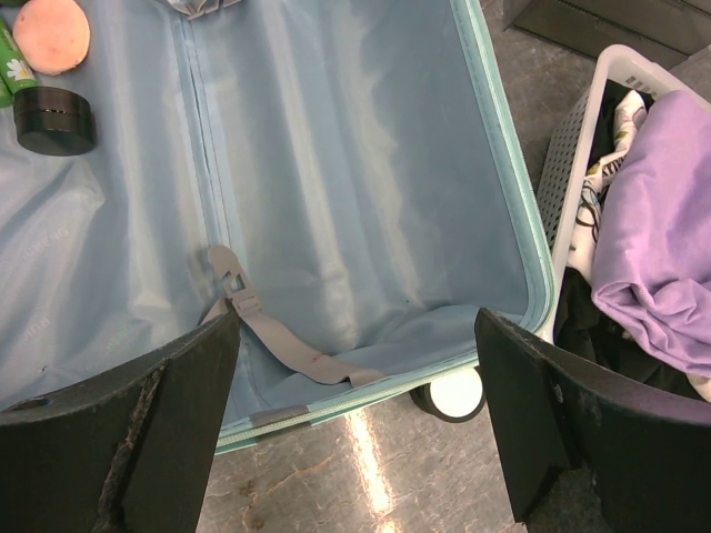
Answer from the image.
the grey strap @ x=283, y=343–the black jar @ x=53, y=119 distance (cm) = 22.2
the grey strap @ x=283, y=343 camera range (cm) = 33.6
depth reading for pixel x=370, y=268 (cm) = 38.6
